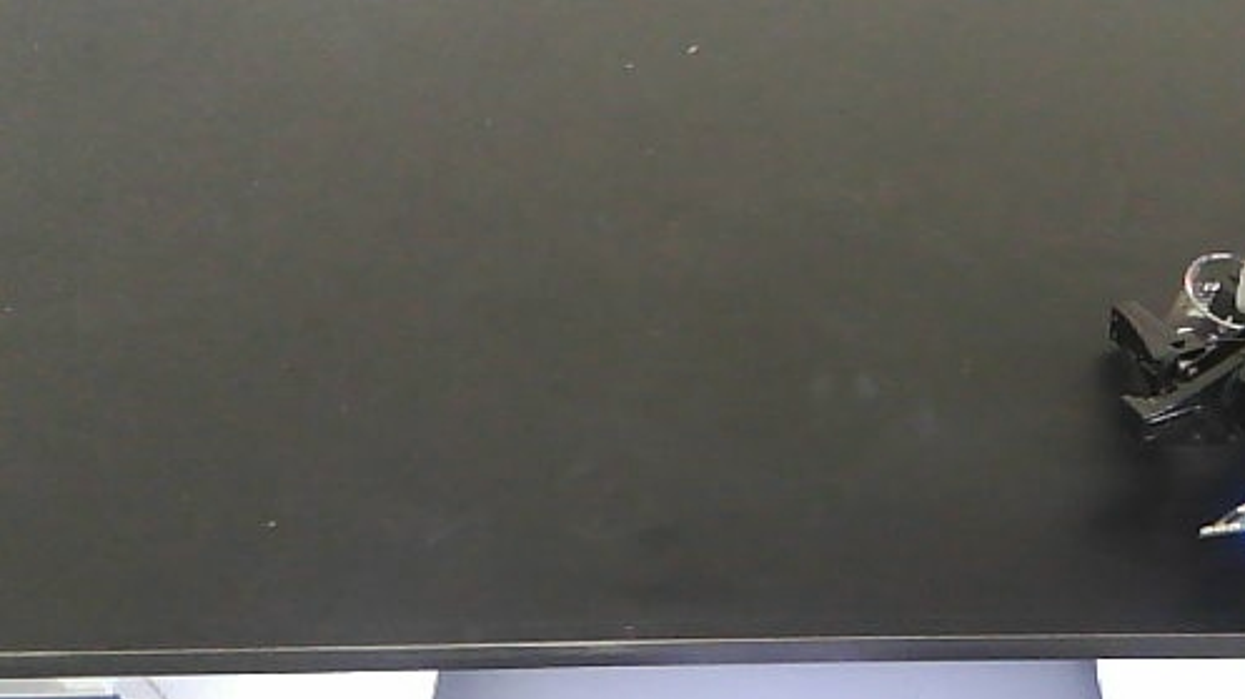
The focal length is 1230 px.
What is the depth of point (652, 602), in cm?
57.0
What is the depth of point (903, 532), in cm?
59.7
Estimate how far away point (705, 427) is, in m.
0.639
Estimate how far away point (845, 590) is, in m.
0.576
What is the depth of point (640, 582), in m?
0.576
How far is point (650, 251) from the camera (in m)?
0.717
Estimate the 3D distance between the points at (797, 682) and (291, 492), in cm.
84.3
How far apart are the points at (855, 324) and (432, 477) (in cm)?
23.9
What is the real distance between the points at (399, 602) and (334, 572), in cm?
3.9
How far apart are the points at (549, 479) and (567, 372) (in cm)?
7.0
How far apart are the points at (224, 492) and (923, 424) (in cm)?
35.0
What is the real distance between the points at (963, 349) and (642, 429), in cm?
17.8
